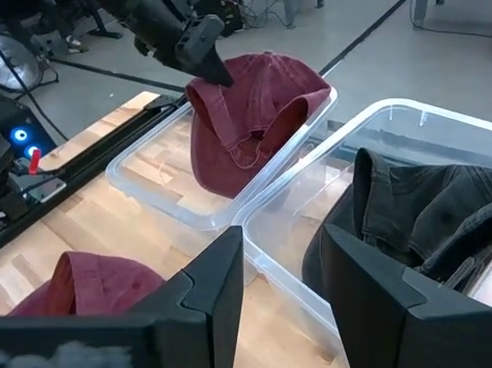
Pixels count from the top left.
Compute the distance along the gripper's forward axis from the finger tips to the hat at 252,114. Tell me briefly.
37.3cm along the approach axis.

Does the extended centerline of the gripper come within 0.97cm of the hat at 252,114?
No

